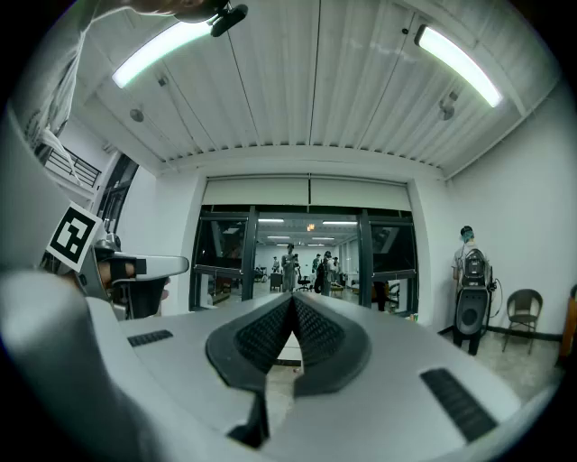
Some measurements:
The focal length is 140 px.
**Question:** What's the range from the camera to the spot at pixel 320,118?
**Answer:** About 127.8 centimetres.

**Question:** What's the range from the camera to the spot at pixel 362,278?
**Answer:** About 170.9 centimetres.

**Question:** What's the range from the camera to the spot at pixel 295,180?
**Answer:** About 189.6 centimetres.

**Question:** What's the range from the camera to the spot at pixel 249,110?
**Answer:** About 117.5 centimetres.

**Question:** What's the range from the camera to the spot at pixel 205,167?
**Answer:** About 175.4 centimetres.

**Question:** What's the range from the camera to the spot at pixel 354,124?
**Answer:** About 129.5 centimetres.

